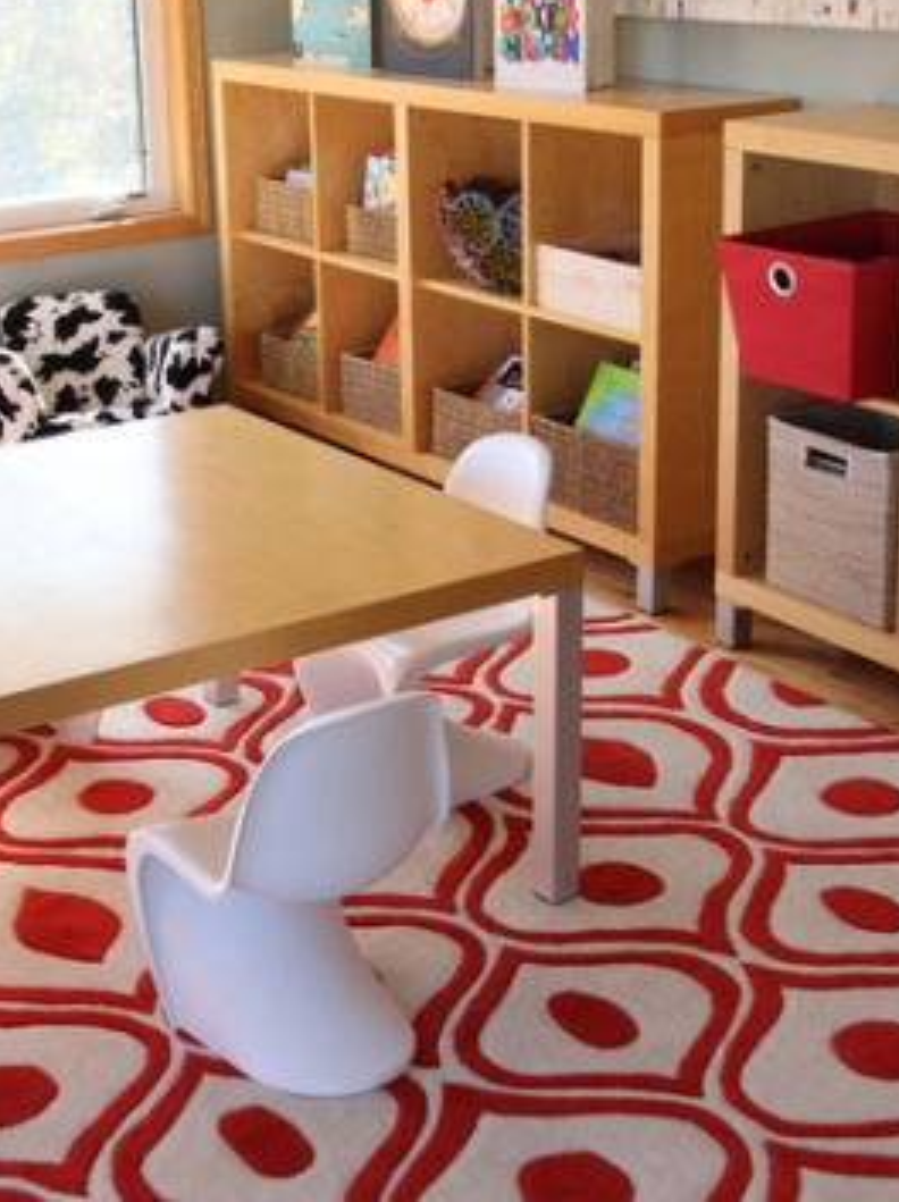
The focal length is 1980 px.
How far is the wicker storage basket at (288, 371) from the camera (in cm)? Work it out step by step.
Edge pixels: (264, 333), (314, 401)
Physical span ≈ 23.0 cm
Span in the image = √((314 − 264)² + (401 − 333)²) = 84 px
Distance = focal length × physical span / span in the image = 1980 × 23.0 / 84 = 542.1 cm
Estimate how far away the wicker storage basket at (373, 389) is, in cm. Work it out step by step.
Edge pixels: (370, 354), (370, 427)
Physical span ≈ 18.4 cm
Span in the image = 427 − 354 = 73 px
Distance = focal length × physical span / span in the image = 1980 × 18.4 / 73 = 499.1 cm
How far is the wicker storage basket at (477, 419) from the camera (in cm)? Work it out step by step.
Edge pixels: (431, 424), (524, 424)
Physical span ≈ 21.9 cm
Span in the image = 524 − 431 = 93 px
Distance = focal length × physical span / span in the image = 1980 × 21.9 / 93 = 466.3 cm
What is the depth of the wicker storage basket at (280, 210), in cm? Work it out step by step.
Edge pixels: (283, 179), (283, 239)
Physical span ≈ 15.9 cm
Span in the image = 239 − 179 = 60 px
Distance = focal length × physical span / span in the image = 1980 × 15.9 / 60 = 524.7 cm
